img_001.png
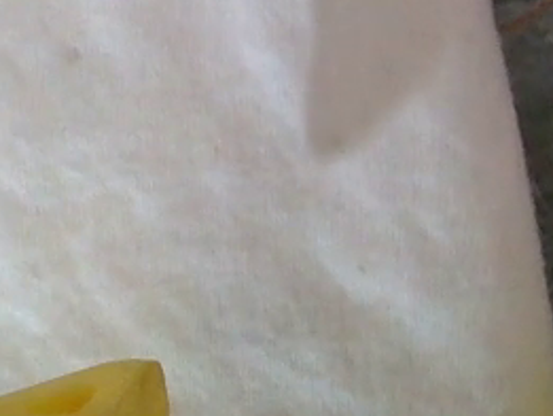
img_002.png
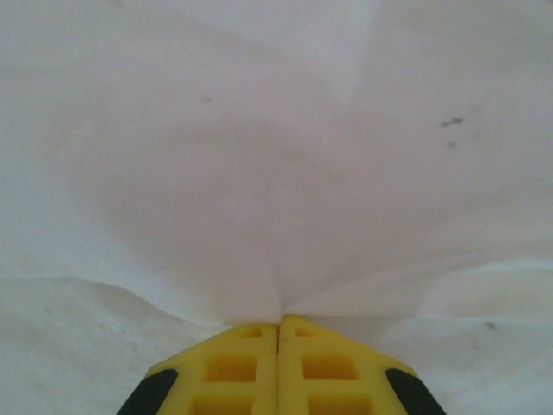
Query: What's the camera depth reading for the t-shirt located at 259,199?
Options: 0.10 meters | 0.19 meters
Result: 0.10 meters
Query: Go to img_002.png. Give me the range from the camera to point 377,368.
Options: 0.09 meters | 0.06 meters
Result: 0.06 meters
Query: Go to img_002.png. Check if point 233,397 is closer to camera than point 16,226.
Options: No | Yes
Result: Yes
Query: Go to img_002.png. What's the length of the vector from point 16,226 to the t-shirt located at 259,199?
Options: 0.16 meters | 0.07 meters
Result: 0.07 meters
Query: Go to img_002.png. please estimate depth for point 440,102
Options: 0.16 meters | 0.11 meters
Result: 0.11 meters
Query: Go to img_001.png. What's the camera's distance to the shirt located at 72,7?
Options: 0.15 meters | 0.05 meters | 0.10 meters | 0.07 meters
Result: 0.10 meters
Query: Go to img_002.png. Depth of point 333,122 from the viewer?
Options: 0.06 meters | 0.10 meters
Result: 0.10 meters
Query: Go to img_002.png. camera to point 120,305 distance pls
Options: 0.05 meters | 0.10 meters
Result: 0.10 meters
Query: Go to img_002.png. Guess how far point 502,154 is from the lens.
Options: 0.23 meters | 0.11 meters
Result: 0.11 meters
